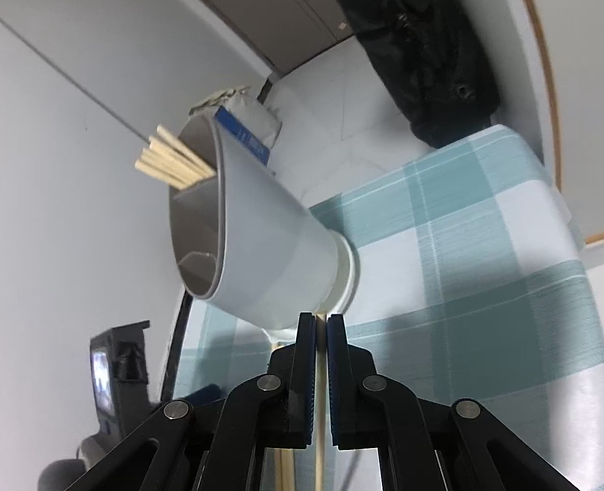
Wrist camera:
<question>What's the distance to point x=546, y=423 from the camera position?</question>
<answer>10.4 cm</answer>
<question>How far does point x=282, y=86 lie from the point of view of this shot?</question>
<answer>217.8 cm</answer>
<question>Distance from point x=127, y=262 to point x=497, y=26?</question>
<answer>129.0 cm</answer>
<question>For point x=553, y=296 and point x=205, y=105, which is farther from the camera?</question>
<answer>point x=205, y=105</answer>
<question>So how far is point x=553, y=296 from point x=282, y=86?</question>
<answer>244.5 cm</answer>
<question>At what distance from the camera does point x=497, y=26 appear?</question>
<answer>18.1 cm</answer>
